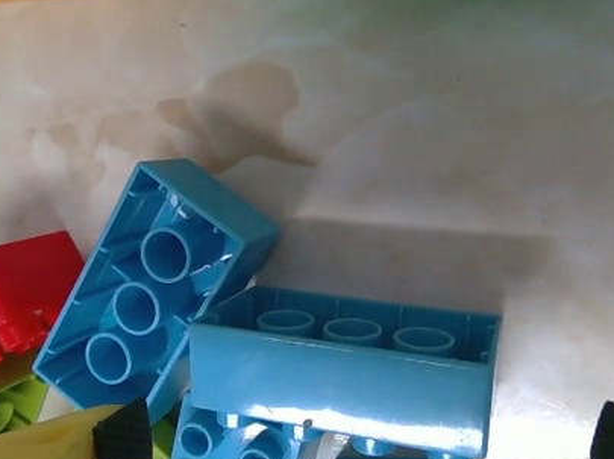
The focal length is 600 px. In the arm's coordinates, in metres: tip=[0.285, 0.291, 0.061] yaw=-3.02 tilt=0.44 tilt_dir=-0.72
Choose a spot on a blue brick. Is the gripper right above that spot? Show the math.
Blue brick: pixel (343, 370)
Going straight down, the gripper lands at: (403, 378)
Error right in the picture ≈ -0.012 m
Error up in the picture ≈ 0.000 m
Picture right, in the arm's axes = (cos(yaw), sin(yaw)) = (cos(-3.02), sin(-3.02)) = (-0.993, -0.121)
Picture up, in the arm's axes = (-sin(yaw), cos(yaw)) = (0.121, -0.993)
Move = error right * picture right + error up * picture up = -0.012 * (-0.993, -0.121) + 0.000 * (0.121, -0.993) = (0.012, 0.001) m
New position = tip + move = (0.285, 0.291) + (0.012, 0.001) = (0.297, 0.292) m
Length of the move = sqrt(0.012^2 + 0.001^2) = 0.012 m
Lined up (within 0.02 m)? 0.012 < 0.02, so yes
